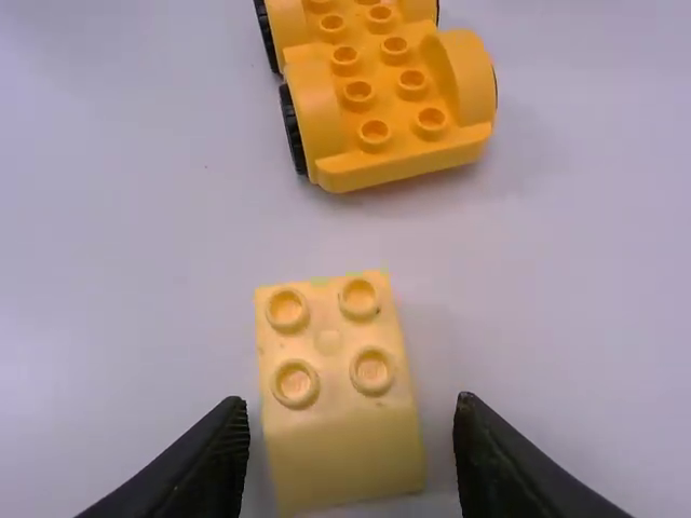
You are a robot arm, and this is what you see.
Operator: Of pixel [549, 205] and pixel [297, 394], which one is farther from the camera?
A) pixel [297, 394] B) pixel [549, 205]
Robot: B) pixel [549, 205]
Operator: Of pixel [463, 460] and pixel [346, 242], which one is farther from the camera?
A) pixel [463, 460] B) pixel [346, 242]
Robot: B) pixel [346, 242]
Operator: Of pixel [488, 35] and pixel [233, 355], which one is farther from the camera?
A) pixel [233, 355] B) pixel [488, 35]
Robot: B) pixel [488, 35]
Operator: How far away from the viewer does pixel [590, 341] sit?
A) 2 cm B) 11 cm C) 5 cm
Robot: B) 11 cm
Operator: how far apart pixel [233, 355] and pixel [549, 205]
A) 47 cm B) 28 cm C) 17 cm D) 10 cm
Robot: D) 10 cm
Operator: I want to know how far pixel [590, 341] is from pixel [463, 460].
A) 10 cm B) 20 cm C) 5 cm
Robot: C) 5 cm
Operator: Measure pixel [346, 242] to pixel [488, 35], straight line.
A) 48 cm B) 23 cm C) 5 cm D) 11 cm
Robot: D) 11 cm
